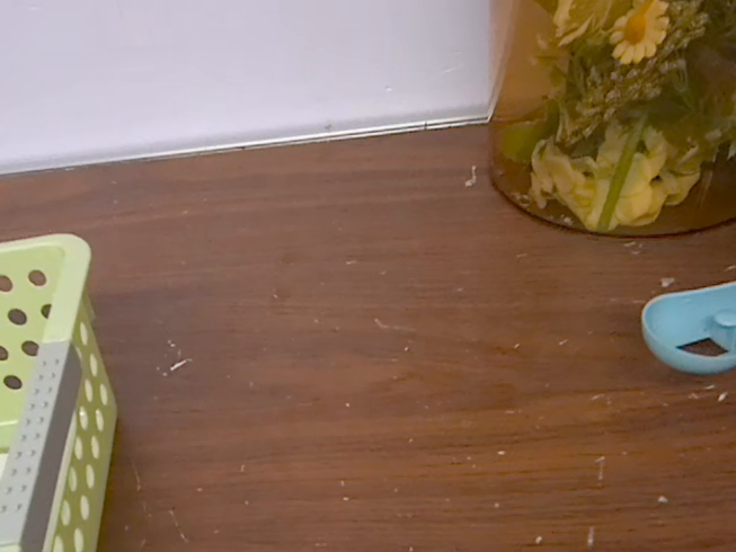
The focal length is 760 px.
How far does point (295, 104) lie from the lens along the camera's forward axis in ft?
1.734

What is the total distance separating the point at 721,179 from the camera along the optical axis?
40.4 centimetres

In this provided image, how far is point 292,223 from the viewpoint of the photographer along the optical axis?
1.503 ft

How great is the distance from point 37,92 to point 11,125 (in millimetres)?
32

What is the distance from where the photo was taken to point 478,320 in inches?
14.78

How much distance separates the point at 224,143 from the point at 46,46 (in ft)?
0.427

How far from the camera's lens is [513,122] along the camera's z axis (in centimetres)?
42.6

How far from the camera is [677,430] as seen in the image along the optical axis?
31.6cm

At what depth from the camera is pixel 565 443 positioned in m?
0.313

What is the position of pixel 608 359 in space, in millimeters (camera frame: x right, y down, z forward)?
(100, 37, 349)

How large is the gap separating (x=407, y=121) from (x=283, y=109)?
0.266 ft

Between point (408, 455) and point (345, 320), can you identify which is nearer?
point (408, 455)

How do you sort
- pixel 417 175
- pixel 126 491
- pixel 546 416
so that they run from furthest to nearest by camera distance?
1. pixel 417 175
2. pixel 546 416
3. pixel 126 491

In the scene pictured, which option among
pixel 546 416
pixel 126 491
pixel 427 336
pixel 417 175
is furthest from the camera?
pixel 417 175

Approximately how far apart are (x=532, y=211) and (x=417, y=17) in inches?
5.60

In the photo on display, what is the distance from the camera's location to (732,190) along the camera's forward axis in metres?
0.410

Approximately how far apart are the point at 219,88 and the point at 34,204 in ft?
0.477

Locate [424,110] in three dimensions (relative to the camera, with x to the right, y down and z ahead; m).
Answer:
(0.031, -0.094, 0.533)

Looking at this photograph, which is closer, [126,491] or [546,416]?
[126,491]

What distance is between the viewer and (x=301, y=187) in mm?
489

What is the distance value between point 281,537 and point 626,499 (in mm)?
127

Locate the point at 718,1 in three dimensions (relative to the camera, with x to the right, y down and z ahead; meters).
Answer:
(0.132, -0.095, 0.356)
